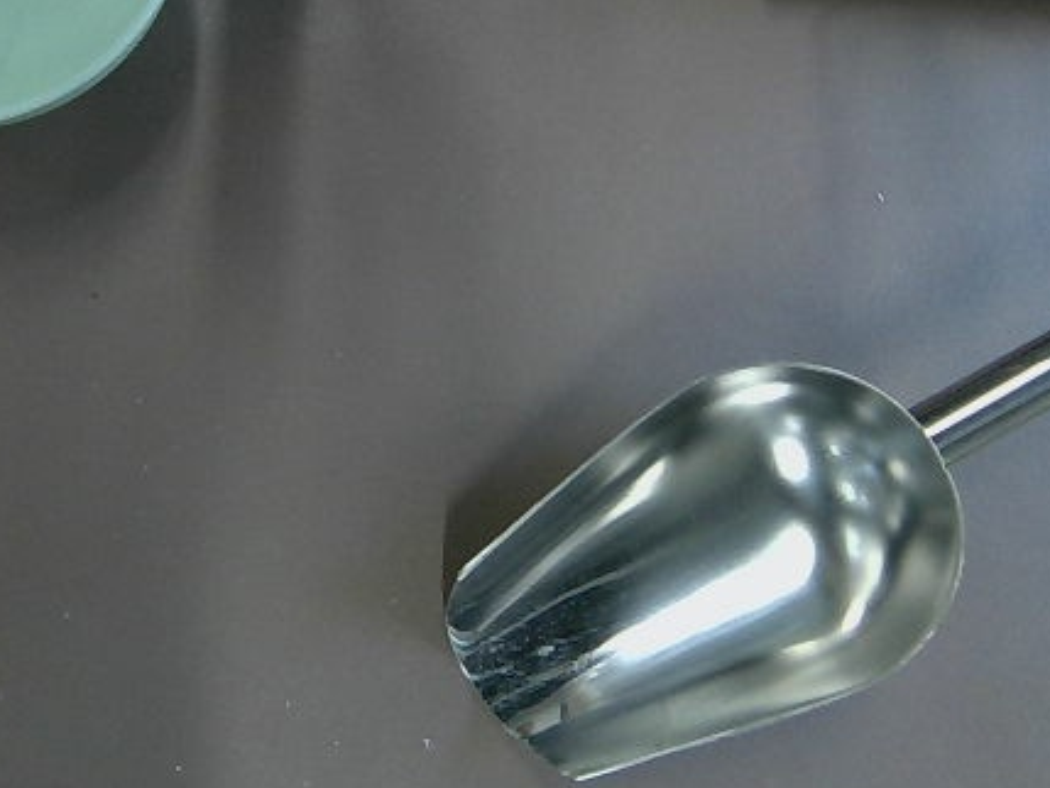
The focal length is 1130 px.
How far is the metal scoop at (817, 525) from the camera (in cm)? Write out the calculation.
Real size ≈ 10.4 cm
Edges: (765, 366), (871, 685)
Size in the image = √((871 − 765)² + (685 − 366)²) = 336 px
Distance = focal length × real size / size in the image = 1130 × 10.4 / 336 = 35.0 cm
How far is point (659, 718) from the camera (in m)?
0.36
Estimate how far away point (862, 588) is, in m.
0.35
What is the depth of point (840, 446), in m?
0.35
